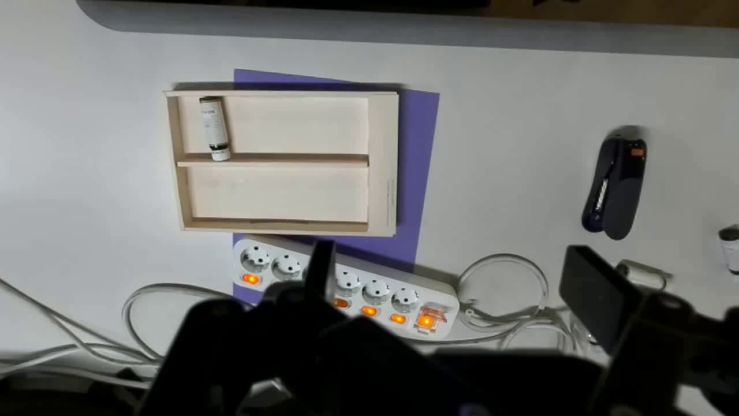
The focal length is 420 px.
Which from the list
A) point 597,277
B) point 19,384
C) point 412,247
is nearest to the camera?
point 597,277

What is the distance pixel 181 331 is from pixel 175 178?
19.06 inches

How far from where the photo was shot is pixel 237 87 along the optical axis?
0.521 m

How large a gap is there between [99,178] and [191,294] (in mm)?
201

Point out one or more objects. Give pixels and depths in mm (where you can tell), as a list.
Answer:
- wooden tray [383,173]: 540 mm
- extension cord [361,293]
- small bottle [213,124]: 508 mm
- black stapler [615,188]: 515 mm

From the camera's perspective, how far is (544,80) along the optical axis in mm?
514

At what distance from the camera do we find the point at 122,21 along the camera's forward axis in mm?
490

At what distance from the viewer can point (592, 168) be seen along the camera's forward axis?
1.814ft

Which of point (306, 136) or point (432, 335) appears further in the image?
point (432, 335)

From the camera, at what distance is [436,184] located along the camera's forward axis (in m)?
0.561

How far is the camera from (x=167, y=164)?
1.822 feet

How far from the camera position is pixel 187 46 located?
503 mm

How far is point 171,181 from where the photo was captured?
1.847 feet

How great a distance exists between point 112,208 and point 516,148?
0.544 m

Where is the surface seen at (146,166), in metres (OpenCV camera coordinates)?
(-0.295, -0.058, 0.556)

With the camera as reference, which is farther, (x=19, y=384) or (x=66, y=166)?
(x=19, y=384)

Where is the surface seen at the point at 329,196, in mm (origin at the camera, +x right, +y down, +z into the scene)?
(-56, -19, 564)

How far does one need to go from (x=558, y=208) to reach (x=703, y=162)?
188mm
